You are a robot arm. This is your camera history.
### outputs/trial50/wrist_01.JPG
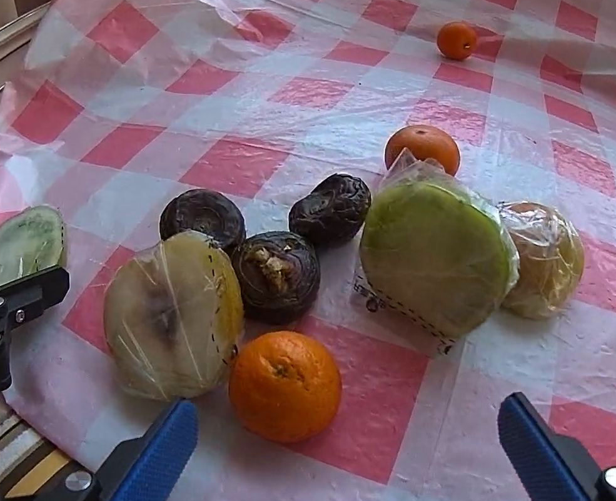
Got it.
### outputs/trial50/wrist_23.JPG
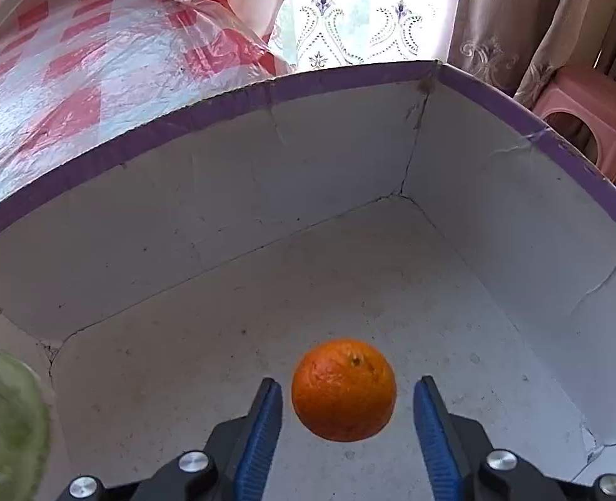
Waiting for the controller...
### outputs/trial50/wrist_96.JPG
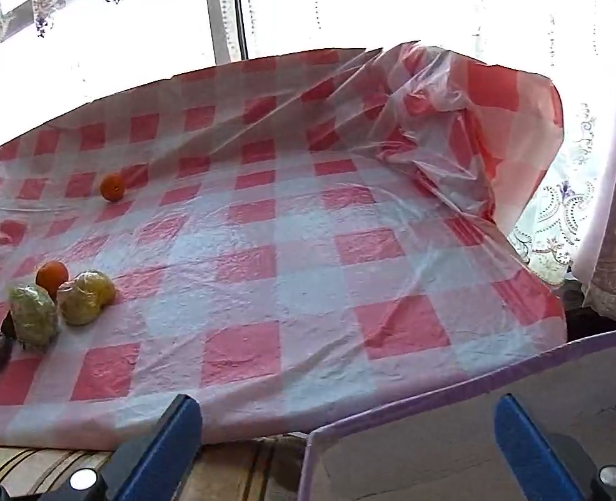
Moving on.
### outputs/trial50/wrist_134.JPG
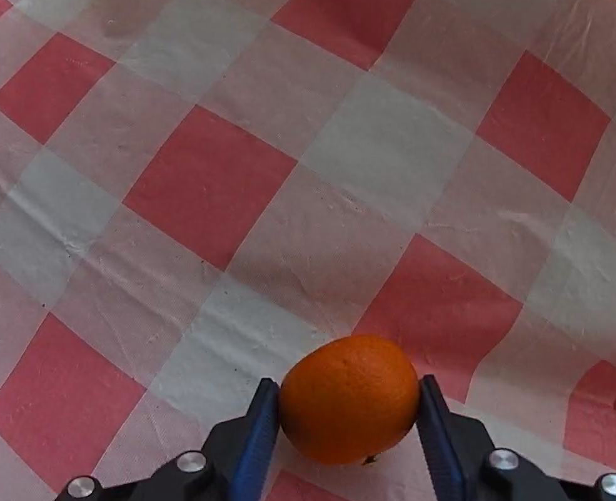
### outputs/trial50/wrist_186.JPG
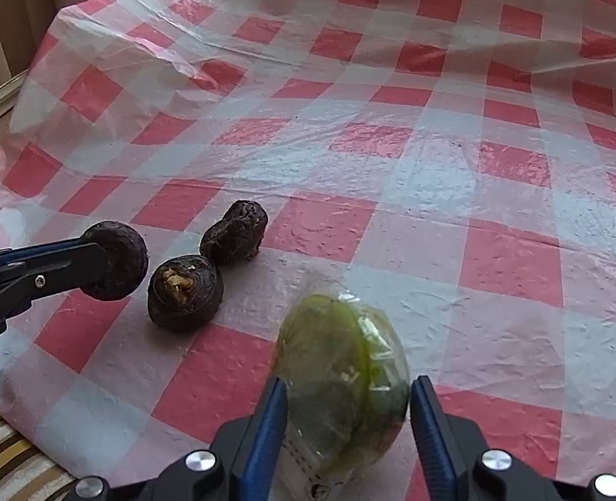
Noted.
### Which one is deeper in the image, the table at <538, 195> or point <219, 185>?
Point <219, 185>

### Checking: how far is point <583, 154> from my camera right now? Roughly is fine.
0.26 m

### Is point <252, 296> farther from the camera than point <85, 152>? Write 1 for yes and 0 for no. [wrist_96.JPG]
0

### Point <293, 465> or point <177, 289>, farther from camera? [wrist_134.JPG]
Point <177, 289>

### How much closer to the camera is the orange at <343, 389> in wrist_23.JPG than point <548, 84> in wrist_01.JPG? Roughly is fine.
0.24 m

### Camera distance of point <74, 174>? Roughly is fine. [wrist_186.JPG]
0.35 m

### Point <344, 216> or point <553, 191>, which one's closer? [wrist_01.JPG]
Point <344, 216>

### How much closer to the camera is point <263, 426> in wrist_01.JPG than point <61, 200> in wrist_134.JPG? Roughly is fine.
0.03 m

